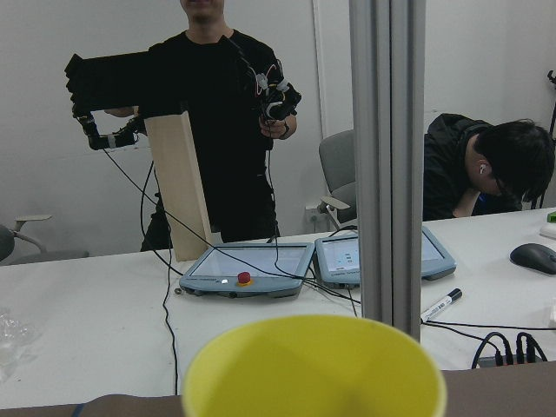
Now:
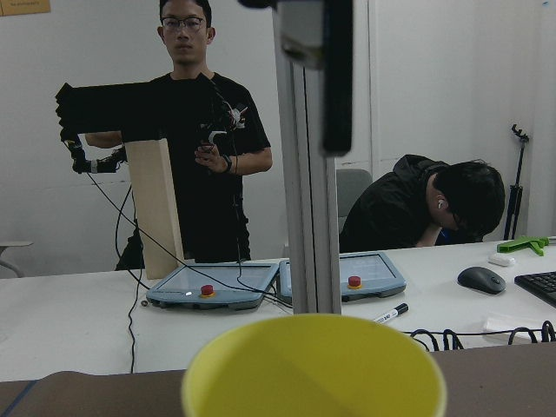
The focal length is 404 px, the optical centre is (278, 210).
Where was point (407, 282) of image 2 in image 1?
[457, 263]
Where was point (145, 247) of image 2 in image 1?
[173, 229]
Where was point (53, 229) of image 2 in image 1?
[70, 200]
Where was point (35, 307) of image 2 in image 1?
[65, 296]
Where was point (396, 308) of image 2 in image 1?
[449, 295]
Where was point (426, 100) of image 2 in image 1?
[455, 47]
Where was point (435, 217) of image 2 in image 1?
[475, 182]
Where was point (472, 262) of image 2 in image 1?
[522, 236]
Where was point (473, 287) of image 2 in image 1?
[528, 266]
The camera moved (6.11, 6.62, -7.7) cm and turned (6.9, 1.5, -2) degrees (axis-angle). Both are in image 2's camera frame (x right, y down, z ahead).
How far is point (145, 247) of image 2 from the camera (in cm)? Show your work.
Same point in image 1: (173, 229)
Lens distortion: small
With the camera's turn undone = (173, 229) rotated by (-6.9, -1.5, 2) degrees = (159, 275)
Shift in y = 275 - 247 = 28 px
Pixels from centre = 275 - 210 = 65 px
Depth = (focal length * move down - pixels from centre * move ahead) / shift = (404 * 6.62 - 65 * (-7.7)) / 28 = (2674.48 - (-500.5)) / 28 = 3174.98 / 28 = 113.4 cm
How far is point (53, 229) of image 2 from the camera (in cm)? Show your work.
Same point in image 1: (70, 200)
Lens distortion: small
With the camera's turn undone = (70, 200) rotated by (-6.9, -1.5, 2) degrees = (55, 241)
Shift in y = 241 - 229 = 12 px
Pixels from centre = 241 - 210 = 31 px
Depth = (focal length * move down - pixels from centre * move ahead) / shift = (404 * 6.62 - 31 * (-7.7)) / 12 = (2674.48 - (-238.7)) / 12 = 2913.18 / 12 = 242.8 cm
